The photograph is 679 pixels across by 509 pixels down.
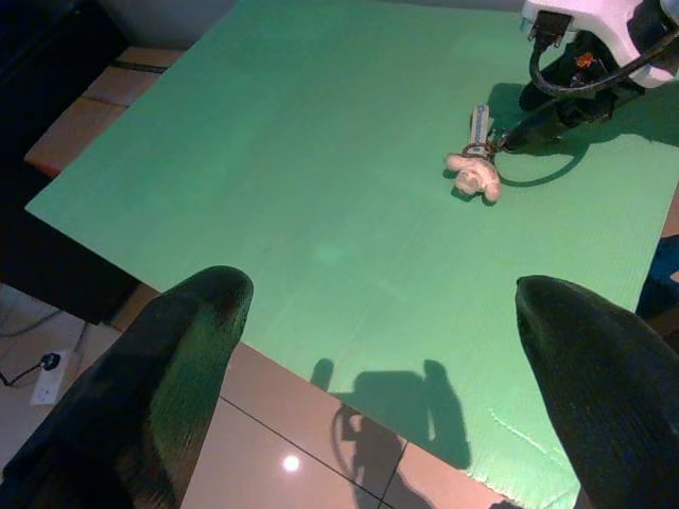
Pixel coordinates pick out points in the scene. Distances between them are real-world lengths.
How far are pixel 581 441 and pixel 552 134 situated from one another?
1.036 feet

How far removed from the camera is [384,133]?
0.412 metres

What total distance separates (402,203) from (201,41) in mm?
407

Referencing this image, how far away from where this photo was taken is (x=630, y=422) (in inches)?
2.45

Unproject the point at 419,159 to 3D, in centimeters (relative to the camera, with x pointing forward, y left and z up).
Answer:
(38.7, -6.9, 8.9)

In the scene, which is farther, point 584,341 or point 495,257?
point 495,257

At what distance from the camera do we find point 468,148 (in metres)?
0.371

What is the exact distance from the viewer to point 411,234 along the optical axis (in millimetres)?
351

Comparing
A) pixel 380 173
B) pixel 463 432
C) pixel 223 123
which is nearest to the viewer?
pixel 463 432

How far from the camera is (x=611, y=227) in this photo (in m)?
0.314

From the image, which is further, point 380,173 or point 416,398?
point 380,173

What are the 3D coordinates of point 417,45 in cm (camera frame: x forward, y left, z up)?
(46.7, -8.2, 23.4)

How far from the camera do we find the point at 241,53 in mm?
539

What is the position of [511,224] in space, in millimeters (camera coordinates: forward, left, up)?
(334, -131, 27)

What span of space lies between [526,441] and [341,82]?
0.384 m

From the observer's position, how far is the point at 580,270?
11.96 inches

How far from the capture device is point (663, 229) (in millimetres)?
306

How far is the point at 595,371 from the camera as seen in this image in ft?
0.231

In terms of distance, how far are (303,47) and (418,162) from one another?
0.241 m

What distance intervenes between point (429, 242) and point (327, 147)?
0.148 metres

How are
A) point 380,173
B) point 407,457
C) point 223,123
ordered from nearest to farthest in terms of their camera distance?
1. point 380,173
2. point 223,123
3. point 407,457

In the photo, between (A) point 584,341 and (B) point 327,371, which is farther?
(B) point 327,371

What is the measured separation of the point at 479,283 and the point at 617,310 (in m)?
0.246
